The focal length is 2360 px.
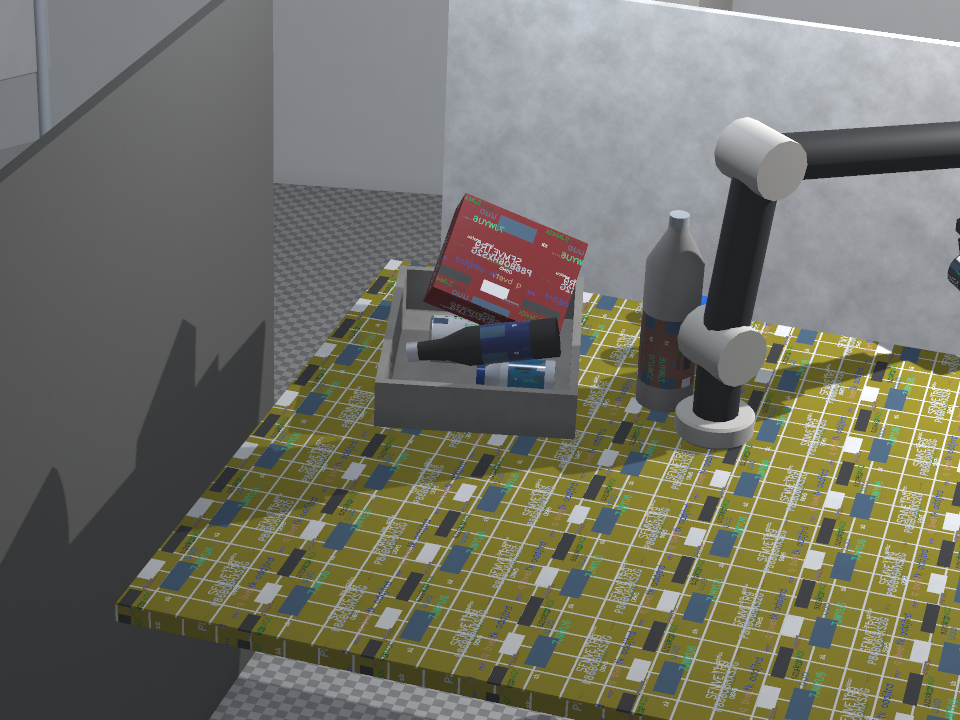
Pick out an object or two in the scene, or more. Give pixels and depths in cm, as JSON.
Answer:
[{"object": "bottle", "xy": [518, 374], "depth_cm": 358.7}]

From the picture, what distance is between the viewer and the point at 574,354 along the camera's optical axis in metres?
3.597

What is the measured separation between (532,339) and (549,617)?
1.903 feet

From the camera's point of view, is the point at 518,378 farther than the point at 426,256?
No

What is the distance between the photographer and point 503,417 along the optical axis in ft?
11.512

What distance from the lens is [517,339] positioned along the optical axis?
3.554 metres

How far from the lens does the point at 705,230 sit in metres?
4.204

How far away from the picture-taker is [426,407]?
11.513 feet

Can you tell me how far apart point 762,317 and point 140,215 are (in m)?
1.257

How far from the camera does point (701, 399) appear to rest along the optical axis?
3.506m

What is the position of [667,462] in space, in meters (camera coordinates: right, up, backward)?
(0.275, -0.150, -3.470)

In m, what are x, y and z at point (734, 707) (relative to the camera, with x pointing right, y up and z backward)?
(0.317, -0.433, -2.944)

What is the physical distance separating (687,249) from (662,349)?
162mm

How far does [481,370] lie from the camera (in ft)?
11.827

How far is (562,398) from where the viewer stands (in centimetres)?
348.7

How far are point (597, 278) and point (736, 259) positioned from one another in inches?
36.44

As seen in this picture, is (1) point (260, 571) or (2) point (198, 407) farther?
(2) point (198, 407)

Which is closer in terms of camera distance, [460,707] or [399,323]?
[399,323]
